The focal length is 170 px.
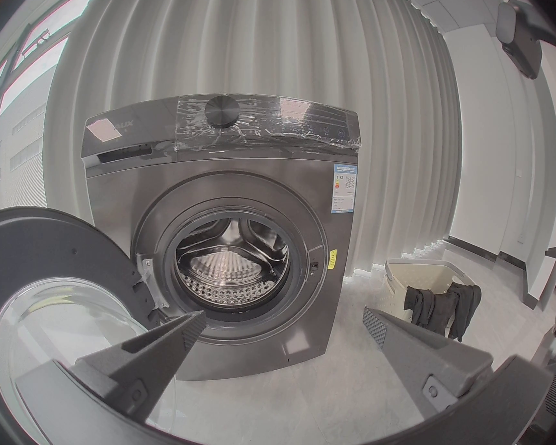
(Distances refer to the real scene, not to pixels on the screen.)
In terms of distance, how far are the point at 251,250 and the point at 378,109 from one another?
1.093 metres

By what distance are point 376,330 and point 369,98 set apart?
3.607ft

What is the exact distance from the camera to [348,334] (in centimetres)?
65.2

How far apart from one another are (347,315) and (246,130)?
91.9 centimetres

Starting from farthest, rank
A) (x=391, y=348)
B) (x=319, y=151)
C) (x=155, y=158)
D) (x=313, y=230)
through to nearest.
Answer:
1. (x=313, y=230)
2. (x=319, y=151)
3. (x=155, y=158)
4. (x=391, y=348)

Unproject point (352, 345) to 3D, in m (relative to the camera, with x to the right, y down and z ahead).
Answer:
(0.328, 0.541, 0.590)

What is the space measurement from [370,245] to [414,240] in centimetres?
65.1

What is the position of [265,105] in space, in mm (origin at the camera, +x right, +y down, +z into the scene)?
(-24, -215, 270)

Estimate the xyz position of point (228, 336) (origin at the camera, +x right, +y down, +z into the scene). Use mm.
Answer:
(-140, 323, 405)

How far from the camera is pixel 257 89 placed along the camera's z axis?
2.038 ft

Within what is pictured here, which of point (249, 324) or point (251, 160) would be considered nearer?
point (251, 160)

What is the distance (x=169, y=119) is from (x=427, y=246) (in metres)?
2.222

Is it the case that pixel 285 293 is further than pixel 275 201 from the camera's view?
Yes

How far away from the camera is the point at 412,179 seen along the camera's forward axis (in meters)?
1.041

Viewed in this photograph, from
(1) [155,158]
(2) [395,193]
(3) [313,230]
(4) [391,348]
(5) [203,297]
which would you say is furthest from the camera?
(2) [395,193]

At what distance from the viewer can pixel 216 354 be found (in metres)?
0.406

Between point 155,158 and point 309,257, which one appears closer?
point 155,158

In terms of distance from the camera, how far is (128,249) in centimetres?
27.3

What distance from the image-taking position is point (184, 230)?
11.79 inches

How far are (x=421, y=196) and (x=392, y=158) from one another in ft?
1.724

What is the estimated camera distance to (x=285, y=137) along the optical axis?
28.7cm

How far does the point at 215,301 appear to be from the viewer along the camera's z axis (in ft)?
1.520

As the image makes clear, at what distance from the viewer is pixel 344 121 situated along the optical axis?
31.5cm
